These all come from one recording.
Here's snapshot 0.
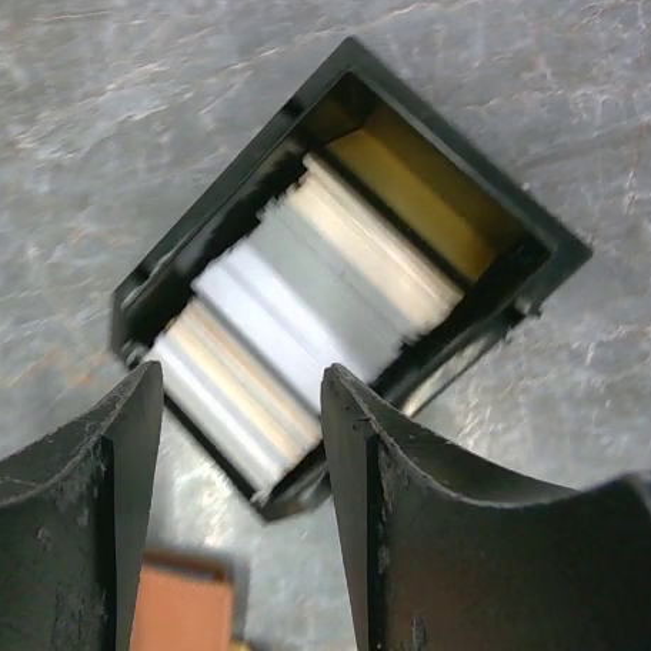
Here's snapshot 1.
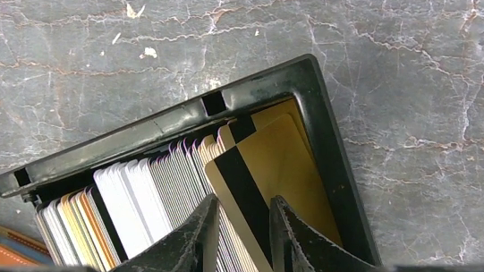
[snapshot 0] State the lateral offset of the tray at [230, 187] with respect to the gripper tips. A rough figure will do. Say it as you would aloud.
left four millimetres

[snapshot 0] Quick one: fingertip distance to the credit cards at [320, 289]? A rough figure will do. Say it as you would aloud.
one hundred eight millimetres

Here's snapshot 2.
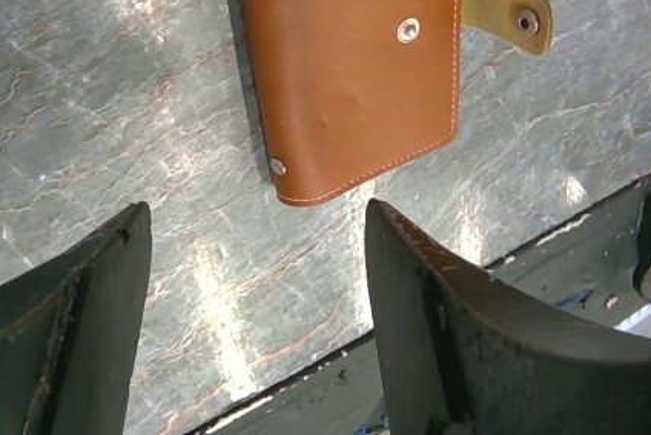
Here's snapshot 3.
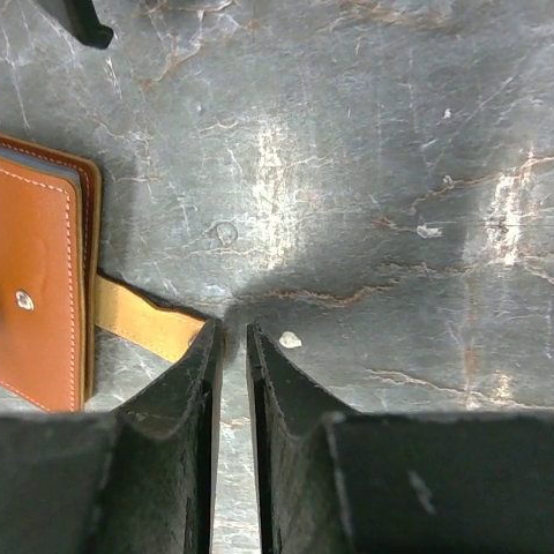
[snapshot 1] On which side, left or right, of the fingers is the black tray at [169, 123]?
left

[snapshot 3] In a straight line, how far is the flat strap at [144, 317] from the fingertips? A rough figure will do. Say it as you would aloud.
thirty-eight millimetres

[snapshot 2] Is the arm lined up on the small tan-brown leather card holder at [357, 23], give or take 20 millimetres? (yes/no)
no

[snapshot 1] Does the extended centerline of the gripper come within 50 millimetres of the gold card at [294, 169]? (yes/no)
yes

